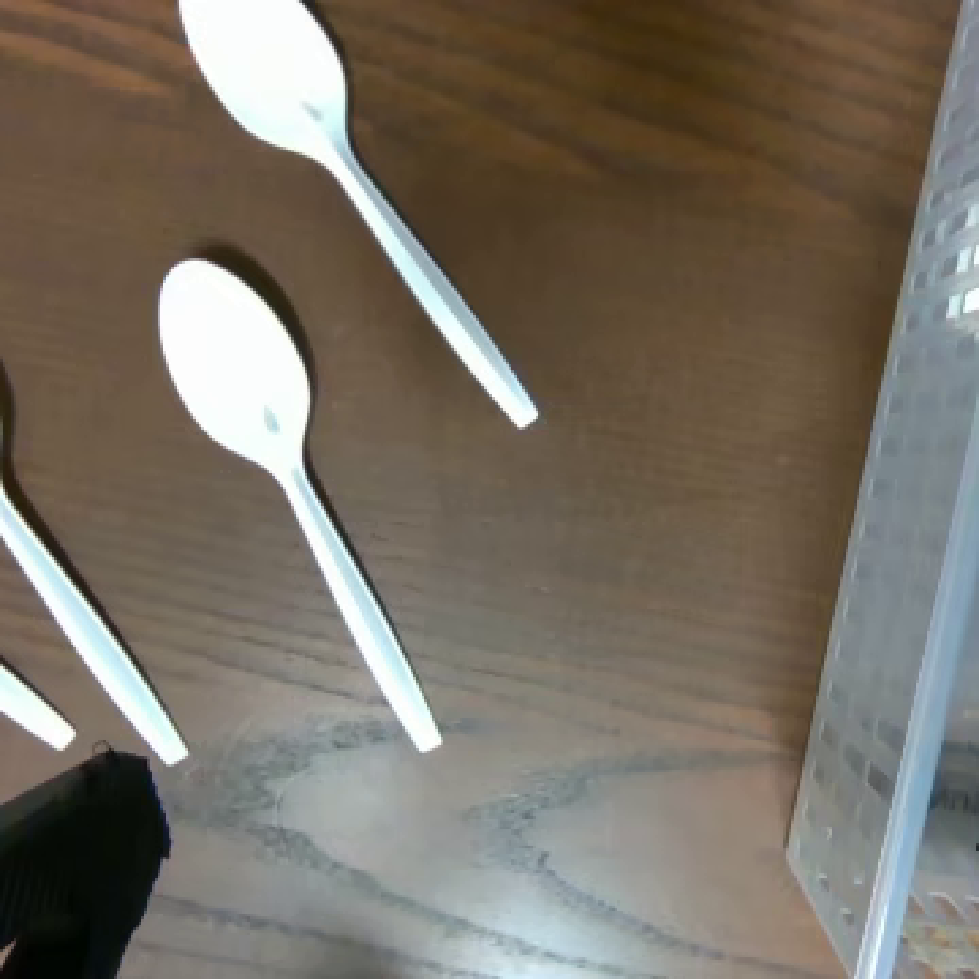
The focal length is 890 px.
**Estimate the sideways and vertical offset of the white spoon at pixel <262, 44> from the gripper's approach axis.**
Left by 8.9 cm; up by 7.6 cm.

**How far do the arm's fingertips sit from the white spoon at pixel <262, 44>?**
About 25.3 cm.

